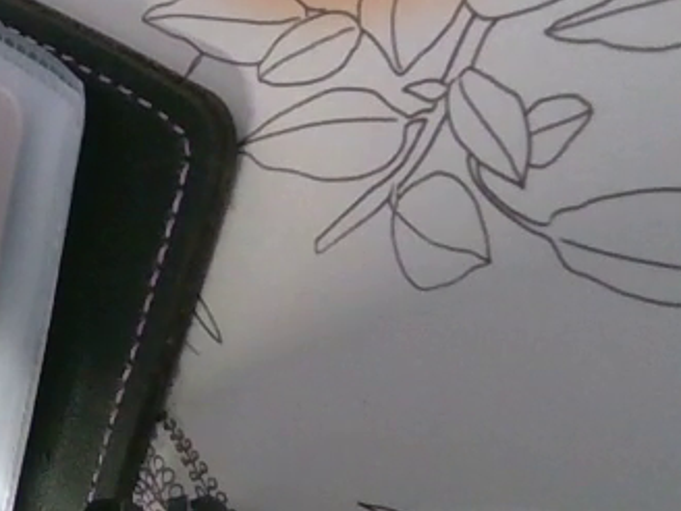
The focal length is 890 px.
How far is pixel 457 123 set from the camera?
0.073m

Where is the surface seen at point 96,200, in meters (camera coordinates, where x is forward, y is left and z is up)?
(0.092, 0.026, 0.006)

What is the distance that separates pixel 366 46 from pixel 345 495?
4.1 cm

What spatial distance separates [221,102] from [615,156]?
0.117 ft

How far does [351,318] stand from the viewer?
8.2cm

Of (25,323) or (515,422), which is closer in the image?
(515,422)

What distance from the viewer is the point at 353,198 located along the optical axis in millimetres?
79

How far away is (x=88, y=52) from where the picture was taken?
90 millimetres

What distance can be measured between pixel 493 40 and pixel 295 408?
0.126 feet

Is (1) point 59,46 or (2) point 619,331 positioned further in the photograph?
(1) point 59,46

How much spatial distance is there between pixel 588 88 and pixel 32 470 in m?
0.078

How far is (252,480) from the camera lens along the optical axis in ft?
0.301

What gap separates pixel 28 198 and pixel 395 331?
41 mm

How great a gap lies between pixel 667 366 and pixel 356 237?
0.026 m

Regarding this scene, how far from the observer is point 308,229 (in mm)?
83

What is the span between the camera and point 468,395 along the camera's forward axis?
7.7cm

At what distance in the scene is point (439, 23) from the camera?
2.86 inches

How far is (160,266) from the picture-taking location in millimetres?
89

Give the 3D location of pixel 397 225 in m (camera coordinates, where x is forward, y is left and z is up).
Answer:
(0.078, -0.004, 0.003)

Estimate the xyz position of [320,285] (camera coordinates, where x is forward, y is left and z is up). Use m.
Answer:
(0.083, 0.002, -0.003)
